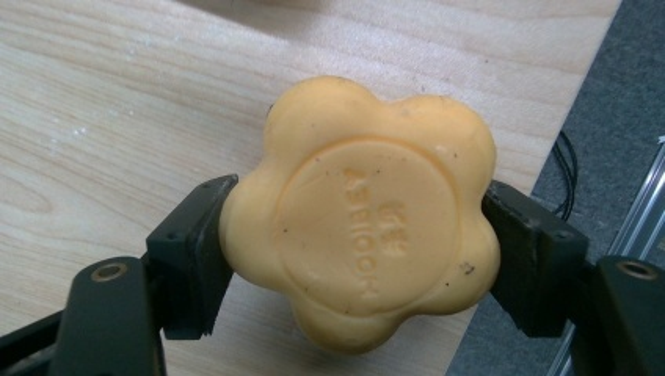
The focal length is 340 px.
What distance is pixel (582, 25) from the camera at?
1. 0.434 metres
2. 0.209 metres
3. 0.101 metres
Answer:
3
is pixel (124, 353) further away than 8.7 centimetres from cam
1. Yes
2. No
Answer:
2
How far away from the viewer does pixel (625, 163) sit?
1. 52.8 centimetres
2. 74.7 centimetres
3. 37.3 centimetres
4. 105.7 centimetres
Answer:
2
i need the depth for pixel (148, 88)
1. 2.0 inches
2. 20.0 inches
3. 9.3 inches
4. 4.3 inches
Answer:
4
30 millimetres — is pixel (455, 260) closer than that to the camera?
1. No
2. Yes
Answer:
1
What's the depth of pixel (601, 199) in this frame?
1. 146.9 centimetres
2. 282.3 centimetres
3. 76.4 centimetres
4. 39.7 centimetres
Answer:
3
